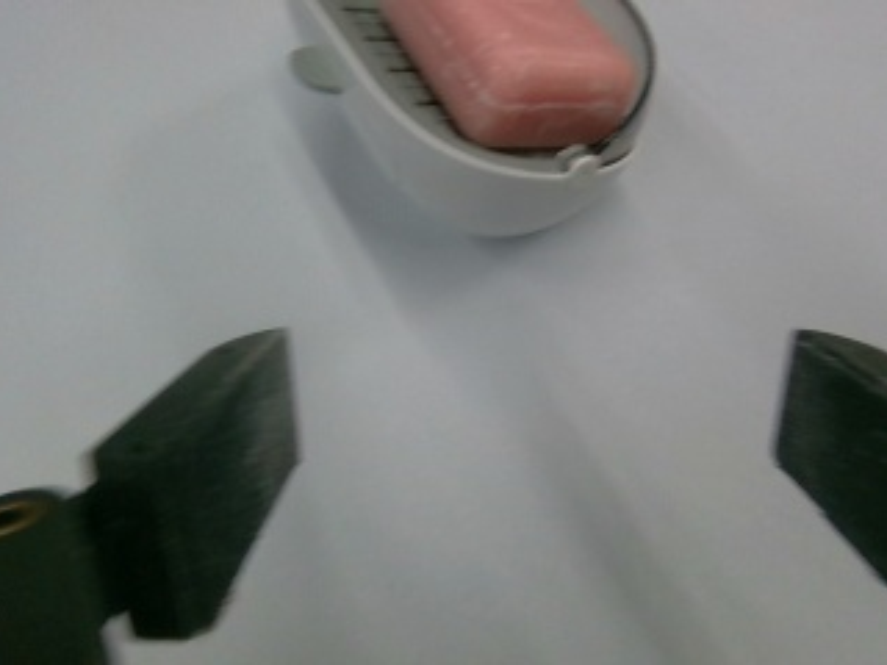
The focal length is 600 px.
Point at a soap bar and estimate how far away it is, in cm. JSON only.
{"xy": [528, 76], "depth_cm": 15.4}
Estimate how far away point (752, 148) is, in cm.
21.3
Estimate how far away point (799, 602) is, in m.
0.15
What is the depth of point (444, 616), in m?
0.16
